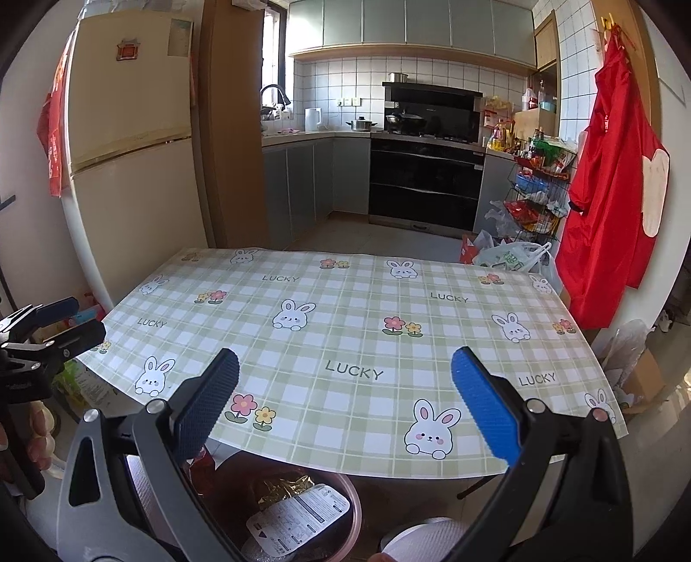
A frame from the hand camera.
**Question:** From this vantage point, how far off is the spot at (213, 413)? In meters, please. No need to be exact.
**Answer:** 0.08m

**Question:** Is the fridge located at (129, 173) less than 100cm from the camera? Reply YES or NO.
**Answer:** YES

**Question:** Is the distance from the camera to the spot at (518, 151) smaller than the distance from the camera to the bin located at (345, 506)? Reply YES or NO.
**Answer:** NO

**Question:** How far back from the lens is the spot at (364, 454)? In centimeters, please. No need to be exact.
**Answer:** 29cm

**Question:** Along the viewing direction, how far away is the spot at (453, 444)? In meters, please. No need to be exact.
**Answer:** 0.30m

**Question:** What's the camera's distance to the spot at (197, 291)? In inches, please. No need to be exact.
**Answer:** 24in

